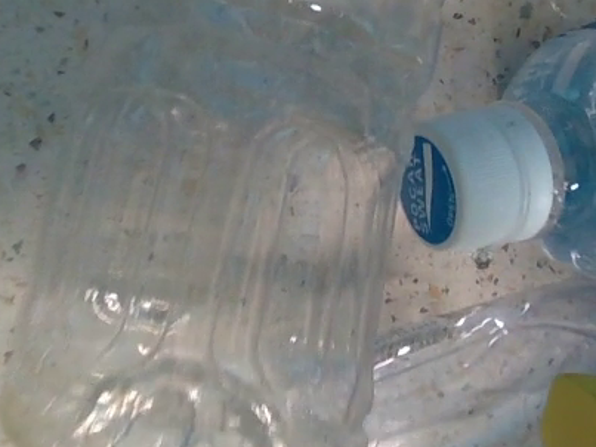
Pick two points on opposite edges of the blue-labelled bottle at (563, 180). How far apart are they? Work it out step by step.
True size ≈ 5.4 cm
Edges: (563, 34), (563, 262)
Apparent size = 262 − 34 = 228 px
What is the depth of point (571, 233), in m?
0.13
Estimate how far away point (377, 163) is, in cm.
15.3
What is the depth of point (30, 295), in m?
0.14
